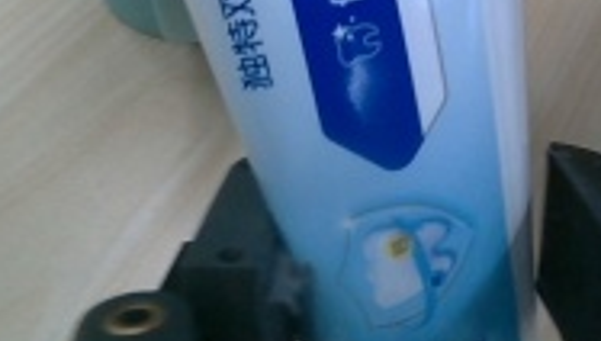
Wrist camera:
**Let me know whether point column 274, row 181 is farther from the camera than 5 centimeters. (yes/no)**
yes

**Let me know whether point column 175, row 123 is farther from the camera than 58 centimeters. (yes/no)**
no

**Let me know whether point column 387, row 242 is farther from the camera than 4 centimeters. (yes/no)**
yes

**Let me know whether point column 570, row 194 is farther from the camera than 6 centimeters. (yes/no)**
yes

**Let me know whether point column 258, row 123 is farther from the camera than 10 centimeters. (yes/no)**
no

